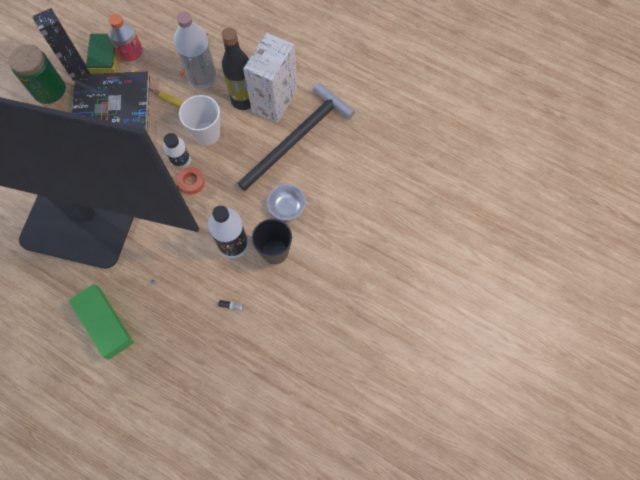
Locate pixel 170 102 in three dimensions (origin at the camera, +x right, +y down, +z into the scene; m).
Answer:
(-0.345, -0.318, 1.367)

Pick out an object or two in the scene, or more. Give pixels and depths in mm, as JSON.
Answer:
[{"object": "bottle", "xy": [194, 52], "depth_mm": 1264}]

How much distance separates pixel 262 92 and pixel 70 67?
0.467m

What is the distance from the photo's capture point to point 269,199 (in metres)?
1.272

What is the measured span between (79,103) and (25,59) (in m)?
0.140

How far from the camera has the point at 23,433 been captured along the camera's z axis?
3.722 feet

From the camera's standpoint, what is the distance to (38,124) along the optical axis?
0.819 meters

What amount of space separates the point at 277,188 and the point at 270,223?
0.374ft

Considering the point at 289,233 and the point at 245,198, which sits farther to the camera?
the point at 245,198

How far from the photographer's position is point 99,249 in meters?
1.248

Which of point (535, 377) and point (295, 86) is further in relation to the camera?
point (295, 86)

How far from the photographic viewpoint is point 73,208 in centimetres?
120.3

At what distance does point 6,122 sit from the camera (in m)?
0.840

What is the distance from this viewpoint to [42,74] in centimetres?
128.6

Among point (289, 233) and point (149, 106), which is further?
point (149, 106)

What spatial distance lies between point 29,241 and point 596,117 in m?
1.291

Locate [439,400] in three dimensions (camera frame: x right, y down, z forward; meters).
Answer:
(0.233, 0.314, 1.156)

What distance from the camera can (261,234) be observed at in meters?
1.214
